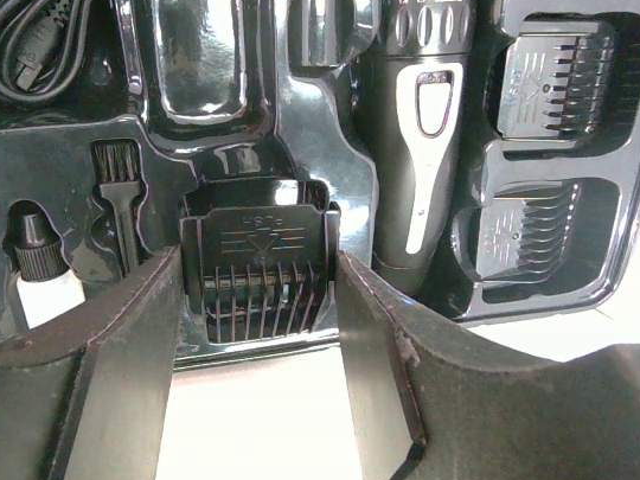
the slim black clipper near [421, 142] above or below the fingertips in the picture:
above
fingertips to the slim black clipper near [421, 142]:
7 cm
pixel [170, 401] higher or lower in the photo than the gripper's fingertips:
lower
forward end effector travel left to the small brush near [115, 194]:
2 cm
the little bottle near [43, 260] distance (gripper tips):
7 cm
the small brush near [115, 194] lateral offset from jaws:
left 5 cm
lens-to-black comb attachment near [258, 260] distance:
14 cm
